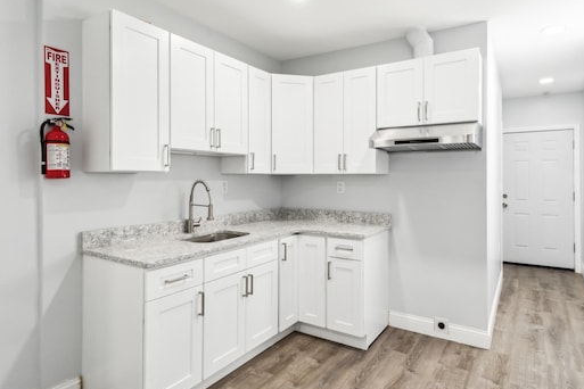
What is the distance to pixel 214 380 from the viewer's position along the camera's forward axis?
2.48m

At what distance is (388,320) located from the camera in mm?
3444

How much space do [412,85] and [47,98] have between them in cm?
256

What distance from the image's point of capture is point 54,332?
2.21 meters

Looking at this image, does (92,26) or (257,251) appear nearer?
(92,26)

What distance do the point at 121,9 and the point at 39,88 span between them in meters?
0.82

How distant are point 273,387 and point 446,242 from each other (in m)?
1.85

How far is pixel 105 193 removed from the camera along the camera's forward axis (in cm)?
244

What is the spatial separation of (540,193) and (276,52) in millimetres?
4533

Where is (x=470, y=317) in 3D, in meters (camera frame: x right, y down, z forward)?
(1.51, 1.04, 3.07)

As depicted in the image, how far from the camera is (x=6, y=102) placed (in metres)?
2.03

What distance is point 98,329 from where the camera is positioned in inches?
87.5

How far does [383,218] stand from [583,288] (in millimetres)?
3173

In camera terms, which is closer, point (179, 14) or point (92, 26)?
point (92, 26)

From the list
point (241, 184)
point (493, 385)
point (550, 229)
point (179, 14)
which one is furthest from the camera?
point (550, 229)

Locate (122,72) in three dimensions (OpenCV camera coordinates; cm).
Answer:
(-101, -73, 221)

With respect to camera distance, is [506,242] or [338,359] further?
[506,242]

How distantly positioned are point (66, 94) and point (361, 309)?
2544 millimetres

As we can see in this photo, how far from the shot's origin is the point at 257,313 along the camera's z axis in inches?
109

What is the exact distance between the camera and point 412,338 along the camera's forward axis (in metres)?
3.19

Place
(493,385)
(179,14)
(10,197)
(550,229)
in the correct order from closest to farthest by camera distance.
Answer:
(10,197)
(493,385)
(179,14)
(550,229)

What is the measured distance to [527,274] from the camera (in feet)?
17.0

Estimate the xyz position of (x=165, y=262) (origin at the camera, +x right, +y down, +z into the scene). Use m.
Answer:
(-0.70, 0.37, 2.05)
